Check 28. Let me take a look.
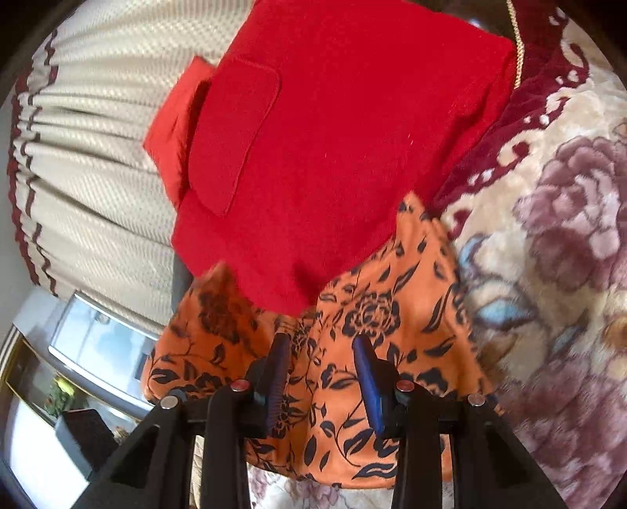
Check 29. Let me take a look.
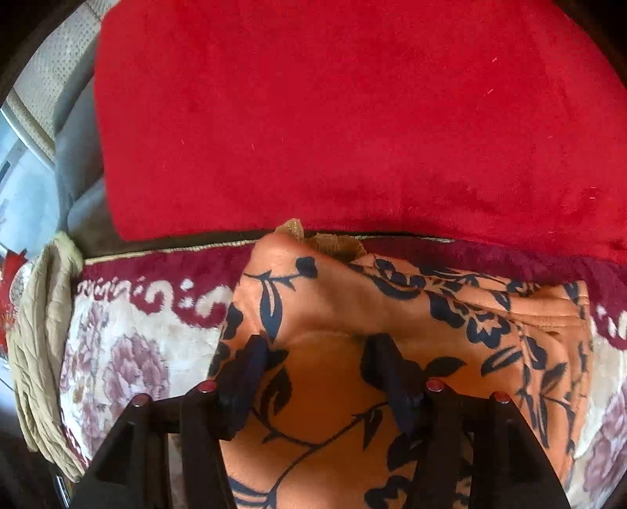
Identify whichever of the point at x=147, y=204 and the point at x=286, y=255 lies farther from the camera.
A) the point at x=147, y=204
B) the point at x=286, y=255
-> A)
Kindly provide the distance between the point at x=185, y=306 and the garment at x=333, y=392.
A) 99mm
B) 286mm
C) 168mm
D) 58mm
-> C)
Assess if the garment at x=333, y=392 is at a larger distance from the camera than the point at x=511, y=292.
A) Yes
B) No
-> B)
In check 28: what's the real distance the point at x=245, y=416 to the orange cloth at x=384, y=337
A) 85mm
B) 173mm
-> B)
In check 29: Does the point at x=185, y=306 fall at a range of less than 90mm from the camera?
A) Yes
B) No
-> B)
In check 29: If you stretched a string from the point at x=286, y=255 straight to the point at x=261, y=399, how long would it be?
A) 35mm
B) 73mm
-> B)
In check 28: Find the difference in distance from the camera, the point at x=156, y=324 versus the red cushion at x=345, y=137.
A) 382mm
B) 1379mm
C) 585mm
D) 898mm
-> D)
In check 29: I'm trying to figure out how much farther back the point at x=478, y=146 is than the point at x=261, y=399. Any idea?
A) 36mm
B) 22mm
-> A)
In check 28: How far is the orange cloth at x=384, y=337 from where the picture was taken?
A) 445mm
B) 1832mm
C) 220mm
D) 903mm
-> C)
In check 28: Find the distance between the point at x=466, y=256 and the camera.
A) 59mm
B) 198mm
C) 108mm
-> B)
